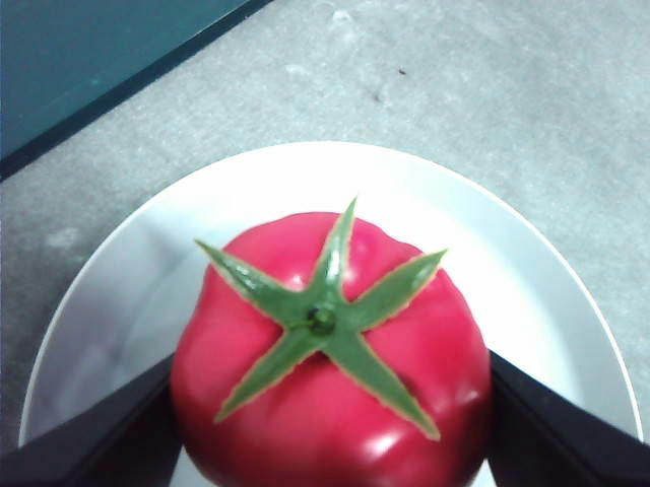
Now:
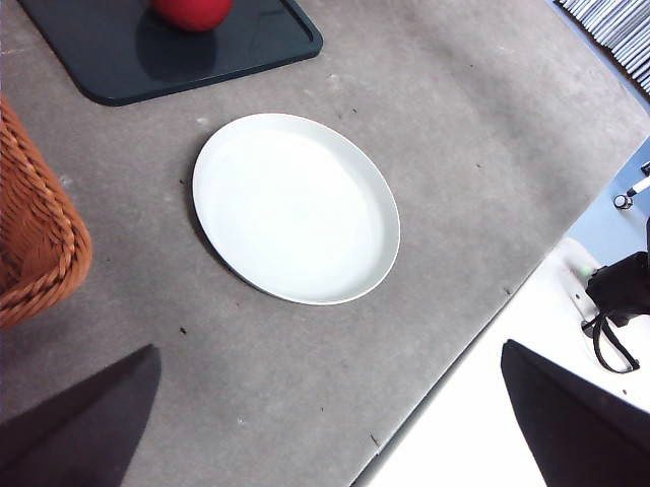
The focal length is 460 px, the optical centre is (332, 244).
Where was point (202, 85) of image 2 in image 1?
[52, 146]
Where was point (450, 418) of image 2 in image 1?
out of view
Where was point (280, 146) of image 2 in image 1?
hidden
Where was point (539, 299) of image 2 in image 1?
out of view
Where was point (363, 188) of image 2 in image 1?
[482, 260]
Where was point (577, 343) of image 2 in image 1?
out of view
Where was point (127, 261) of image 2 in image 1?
out of view
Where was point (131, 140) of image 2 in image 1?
out of view
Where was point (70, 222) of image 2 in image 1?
out of view
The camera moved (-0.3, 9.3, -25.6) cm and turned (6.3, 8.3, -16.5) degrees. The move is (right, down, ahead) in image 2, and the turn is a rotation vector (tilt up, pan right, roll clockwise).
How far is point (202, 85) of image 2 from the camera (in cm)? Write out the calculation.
In image 1: (52, 146)
Lens distortion: small
With the camera's turn undone = (52, 146) rotated by (-6.3, -8.3, 16.5) degrees = (-1, 100)
Shift in x = -1 - 202 = -203 px
Pixels from centre = -1 - 332 = -333 px
Depth = (focal length * move right - pixels from centre * move ahead) / shift = (460 * (-0.3) - (-333) * (-25.6)) / (-203) = (-138 - 8524.8) / (-203) = -8662.8 / (-203) = 42.7 cm
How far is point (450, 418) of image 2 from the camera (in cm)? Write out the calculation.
In image 1: out of view, so can't triangulate
Depth ~ 37.8 cm
